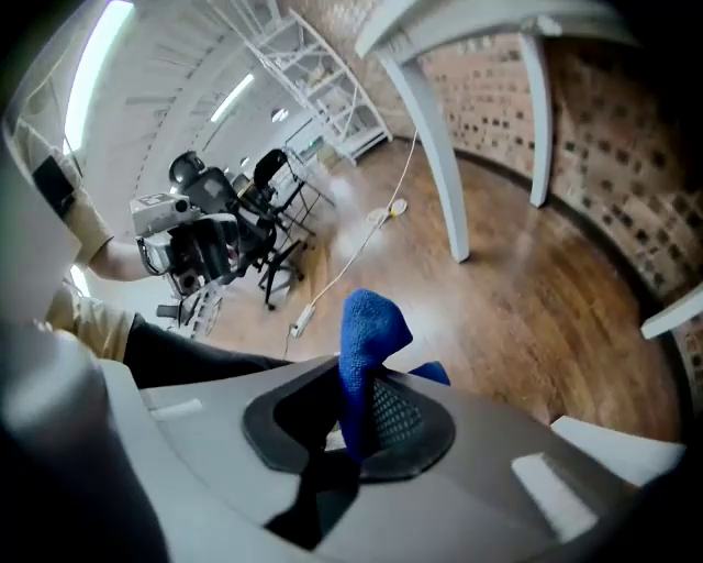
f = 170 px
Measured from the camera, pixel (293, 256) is five feet away.
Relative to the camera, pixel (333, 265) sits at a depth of four feet.
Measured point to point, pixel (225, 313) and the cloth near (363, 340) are nine feet apart.
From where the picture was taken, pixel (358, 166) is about six feet away.
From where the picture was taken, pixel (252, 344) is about four feet away.
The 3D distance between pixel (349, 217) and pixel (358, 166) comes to three feet.
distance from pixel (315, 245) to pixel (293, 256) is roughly one foot
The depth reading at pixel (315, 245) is five feet.
